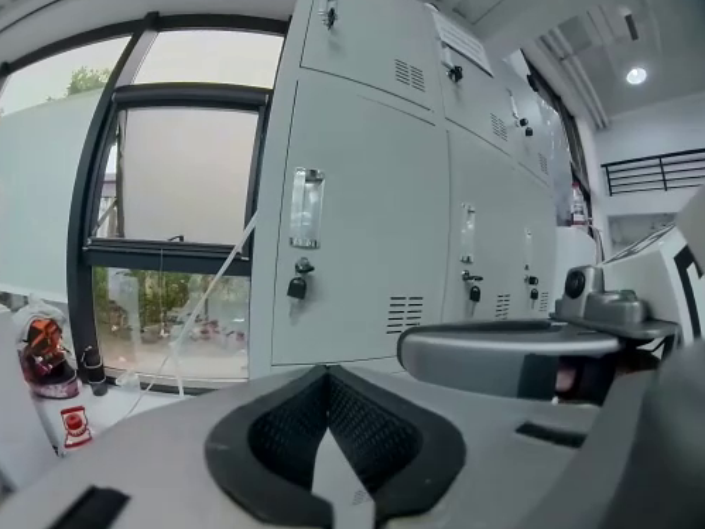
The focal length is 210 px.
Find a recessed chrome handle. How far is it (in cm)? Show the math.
Pixel: (307, 207)
Edge pixels: (302, 247), (310, 168)
Span in the image = sqrt((310 - 302)**2 + (247 - 168)**2) = 79 px
Physical span ~ 10.8 cm
Distance from the camera = focal length * physical span / span in the image = 210 * 10.8 / 79 = 28.7 cm
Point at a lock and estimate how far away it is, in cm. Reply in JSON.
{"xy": [298, 282], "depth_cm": 25.9}
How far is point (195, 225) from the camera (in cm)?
98.3
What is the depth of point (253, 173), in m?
0.952
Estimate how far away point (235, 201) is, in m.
1.003
